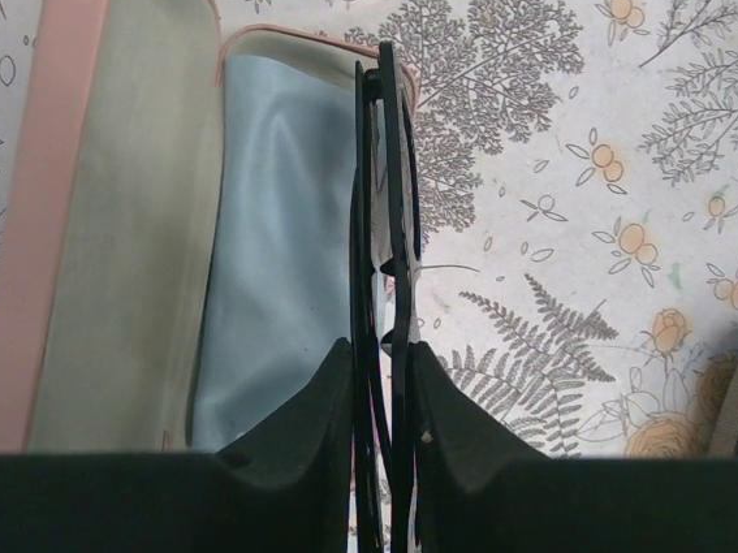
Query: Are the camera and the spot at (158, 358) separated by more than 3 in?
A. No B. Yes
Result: B.
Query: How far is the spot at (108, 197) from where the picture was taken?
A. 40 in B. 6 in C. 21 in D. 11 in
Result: B.
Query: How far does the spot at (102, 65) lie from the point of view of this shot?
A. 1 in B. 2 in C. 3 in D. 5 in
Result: D.
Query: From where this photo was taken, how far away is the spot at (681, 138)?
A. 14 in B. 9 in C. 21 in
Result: B.
